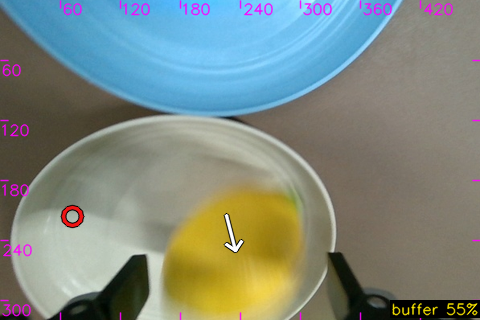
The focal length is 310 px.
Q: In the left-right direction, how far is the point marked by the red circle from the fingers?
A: left: 4.1 inches
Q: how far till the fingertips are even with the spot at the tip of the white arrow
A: 1.1 inches
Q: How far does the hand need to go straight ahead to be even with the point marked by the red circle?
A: 1.1 inches
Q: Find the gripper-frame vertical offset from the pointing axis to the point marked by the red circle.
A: up: 0.5 inches
